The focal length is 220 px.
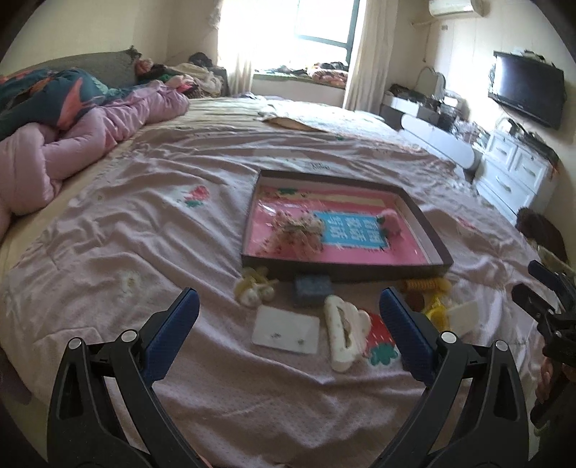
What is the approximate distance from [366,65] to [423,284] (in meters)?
2.88

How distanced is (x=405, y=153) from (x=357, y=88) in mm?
2177

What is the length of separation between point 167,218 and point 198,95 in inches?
78.49

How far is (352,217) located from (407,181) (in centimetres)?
28.8

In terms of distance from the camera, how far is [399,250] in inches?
12.64

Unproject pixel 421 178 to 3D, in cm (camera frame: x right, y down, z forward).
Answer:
(41.0, -17.0, 57.9)

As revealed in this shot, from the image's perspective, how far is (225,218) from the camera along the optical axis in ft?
1.08

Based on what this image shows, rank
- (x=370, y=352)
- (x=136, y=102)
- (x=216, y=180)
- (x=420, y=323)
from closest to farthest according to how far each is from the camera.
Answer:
(x=420, y=323) < (x=370, y=352) < (x=216, y=180) < (x=136, y=102)

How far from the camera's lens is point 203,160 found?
0.48m

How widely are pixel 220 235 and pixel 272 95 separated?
277.0 centimetres

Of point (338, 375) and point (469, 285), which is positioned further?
point (469, 285)

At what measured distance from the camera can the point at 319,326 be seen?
213 mm

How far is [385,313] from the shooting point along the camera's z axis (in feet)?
0.33

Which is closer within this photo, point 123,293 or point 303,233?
point 123,293

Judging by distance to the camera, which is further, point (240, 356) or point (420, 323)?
point (240, 356)

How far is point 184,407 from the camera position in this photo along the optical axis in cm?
12.8

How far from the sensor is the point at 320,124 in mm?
925

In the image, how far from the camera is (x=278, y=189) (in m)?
0.42

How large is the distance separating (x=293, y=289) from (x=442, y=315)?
0.18 m

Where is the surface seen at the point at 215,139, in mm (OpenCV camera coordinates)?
(-214, -278, 589)

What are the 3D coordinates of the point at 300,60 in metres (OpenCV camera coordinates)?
(0.178, -2.404, 2.393)

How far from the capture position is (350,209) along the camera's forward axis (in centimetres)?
39.5

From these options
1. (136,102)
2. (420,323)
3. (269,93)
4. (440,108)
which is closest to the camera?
(420,323)
